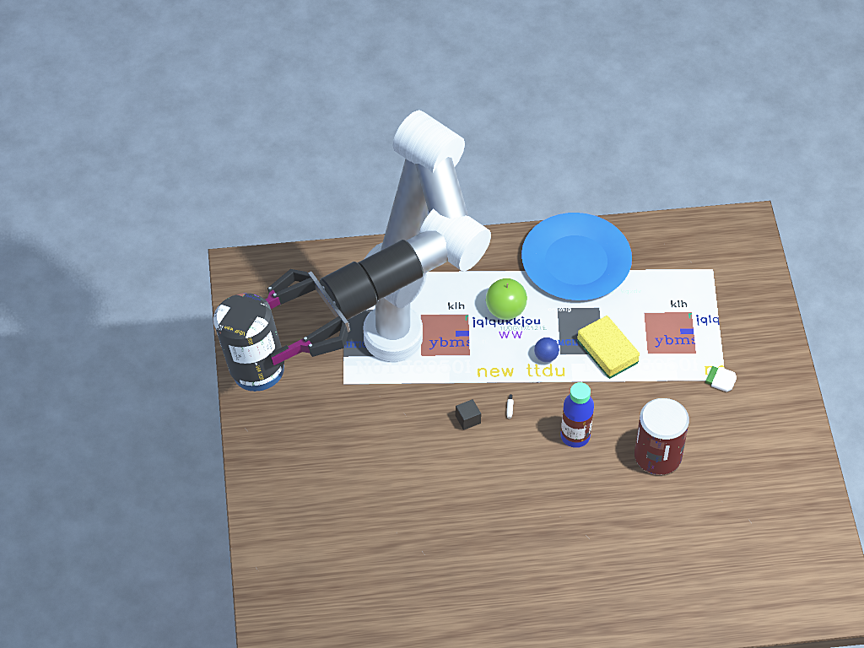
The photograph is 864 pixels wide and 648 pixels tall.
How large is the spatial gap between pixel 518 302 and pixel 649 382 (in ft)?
0.80

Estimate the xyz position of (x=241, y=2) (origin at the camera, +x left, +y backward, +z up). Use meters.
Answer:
(0.413, -4.797, 0.697)

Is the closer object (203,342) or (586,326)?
(586,326)

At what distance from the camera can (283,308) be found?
11.700 feet

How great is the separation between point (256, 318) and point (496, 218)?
143.2 cm

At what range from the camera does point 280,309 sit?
11.696 feet

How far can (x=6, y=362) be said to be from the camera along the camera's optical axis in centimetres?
424.1

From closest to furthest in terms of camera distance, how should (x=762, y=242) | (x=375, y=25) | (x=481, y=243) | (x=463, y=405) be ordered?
(x=481, y=243)
(x=463, y=405)
(x=762, y=242)
(x=375, y=25)

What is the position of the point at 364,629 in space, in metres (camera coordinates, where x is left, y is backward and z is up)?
(0.099, -3.230, -0.446)

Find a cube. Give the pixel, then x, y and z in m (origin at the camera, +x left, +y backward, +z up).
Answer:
(467, 414), at (-0.055, -3.414, -0.140)

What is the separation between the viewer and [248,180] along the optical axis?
4507mm

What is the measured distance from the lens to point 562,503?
11.016 feet

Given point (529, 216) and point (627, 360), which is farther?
point (529, 216)

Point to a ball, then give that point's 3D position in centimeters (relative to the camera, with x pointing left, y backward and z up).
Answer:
[546,349], at (-18.0, -347.7, -4.1)

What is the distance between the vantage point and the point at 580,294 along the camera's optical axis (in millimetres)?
3569

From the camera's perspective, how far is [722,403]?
346.6 centimetres

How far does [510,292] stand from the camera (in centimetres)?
351.2

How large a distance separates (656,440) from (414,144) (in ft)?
1.88

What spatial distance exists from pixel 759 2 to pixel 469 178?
811 millimetres
